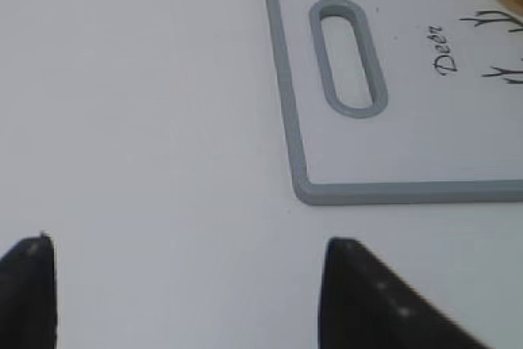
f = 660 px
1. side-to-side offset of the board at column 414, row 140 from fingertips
right 142mm
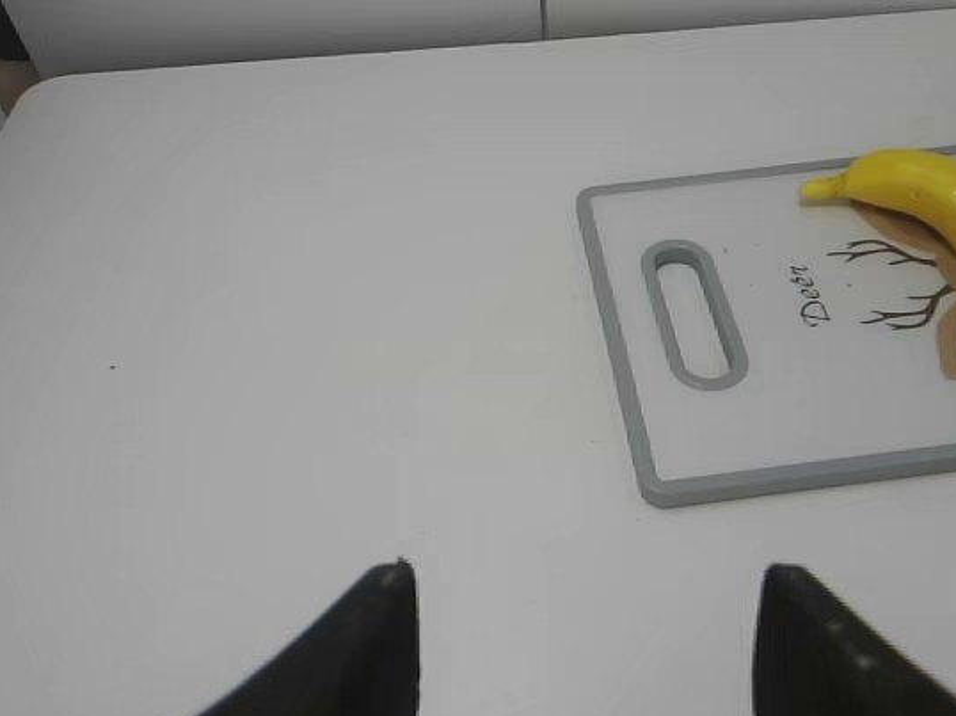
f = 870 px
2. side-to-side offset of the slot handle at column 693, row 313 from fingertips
right 62mm
